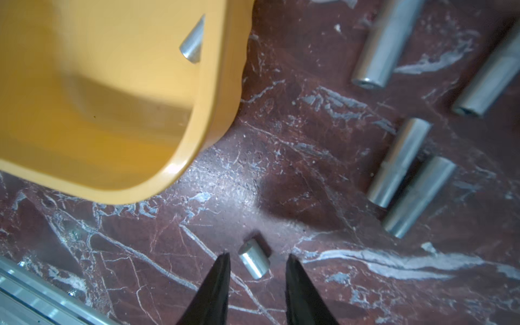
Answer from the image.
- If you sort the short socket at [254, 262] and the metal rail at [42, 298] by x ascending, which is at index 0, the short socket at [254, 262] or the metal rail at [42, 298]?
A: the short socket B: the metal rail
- B
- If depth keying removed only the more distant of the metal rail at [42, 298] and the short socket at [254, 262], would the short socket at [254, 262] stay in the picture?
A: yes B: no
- A
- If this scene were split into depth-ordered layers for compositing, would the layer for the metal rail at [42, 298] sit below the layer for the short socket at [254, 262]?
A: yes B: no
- A
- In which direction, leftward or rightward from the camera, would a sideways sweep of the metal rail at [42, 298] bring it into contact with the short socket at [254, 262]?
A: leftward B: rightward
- B
